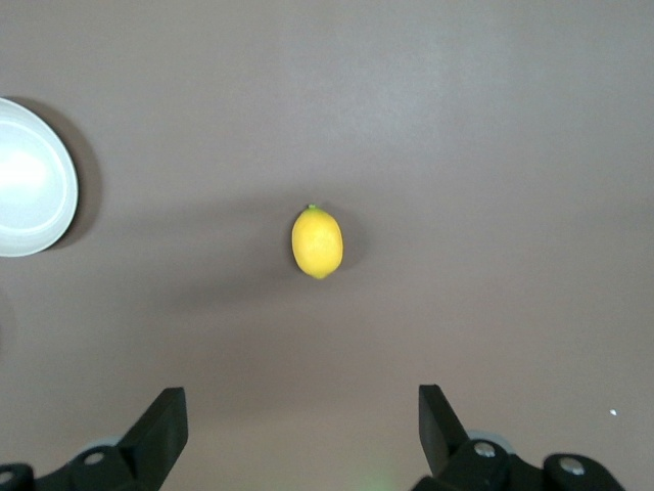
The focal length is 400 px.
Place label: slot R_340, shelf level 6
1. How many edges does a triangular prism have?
Nine edges
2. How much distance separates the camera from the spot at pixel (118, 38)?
Somewhere near 18.6 in.
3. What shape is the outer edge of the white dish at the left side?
The visible part of its edge is curved like a circle.
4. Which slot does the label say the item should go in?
The label says it should go in slot R_340.
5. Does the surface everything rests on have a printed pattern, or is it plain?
The surface is plain, with no printed pattern.
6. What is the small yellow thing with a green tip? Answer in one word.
Lemon
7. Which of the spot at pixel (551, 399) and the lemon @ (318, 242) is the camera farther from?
The spot at pixel (551, 399) is further away.
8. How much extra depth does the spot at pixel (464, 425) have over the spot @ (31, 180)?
The spot at pixel (464, 425) is 4.0 in farther back.
